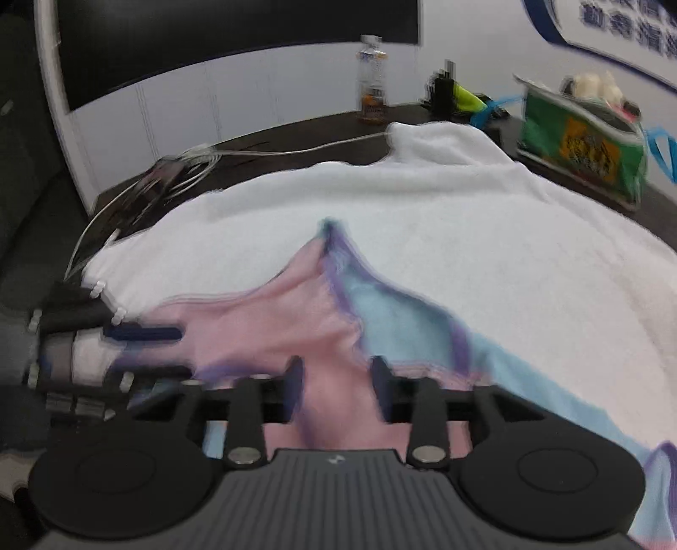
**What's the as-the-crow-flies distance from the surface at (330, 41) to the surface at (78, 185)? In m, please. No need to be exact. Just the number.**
1.76

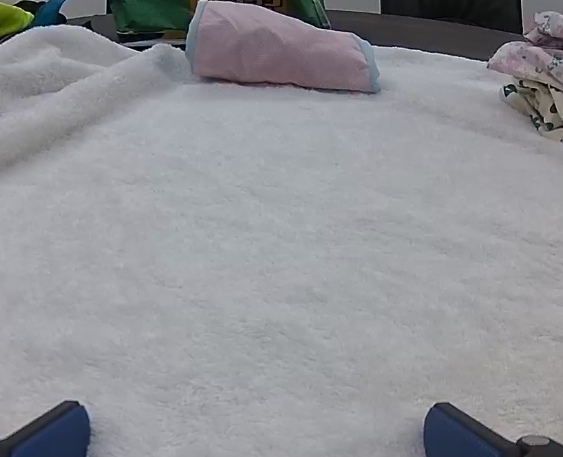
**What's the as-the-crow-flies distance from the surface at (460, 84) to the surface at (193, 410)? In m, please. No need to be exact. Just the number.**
0.45

